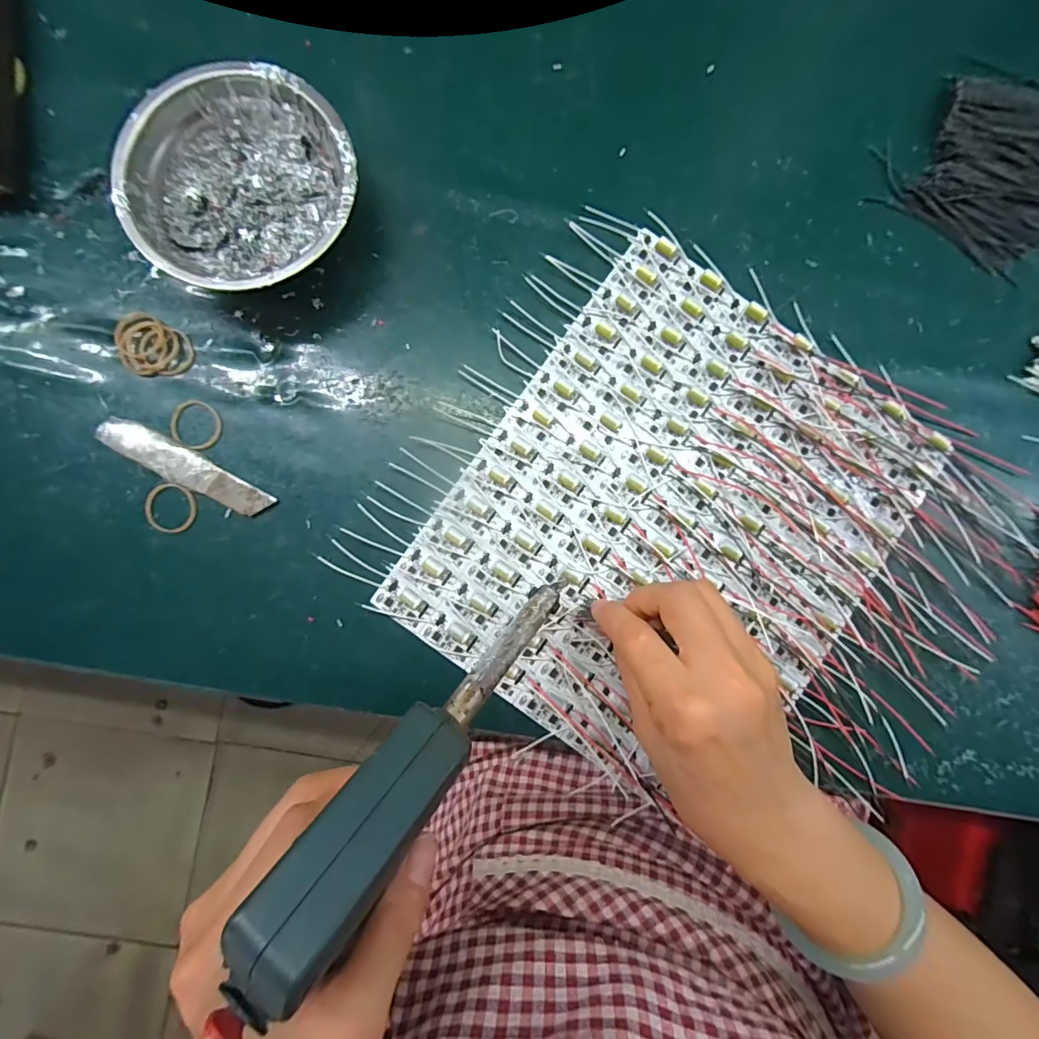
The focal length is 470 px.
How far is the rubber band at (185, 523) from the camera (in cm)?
28.1
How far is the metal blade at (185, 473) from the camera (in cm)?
27.8
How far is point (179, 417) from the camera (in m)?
0.281
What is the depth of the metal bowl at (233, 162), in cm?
27.1
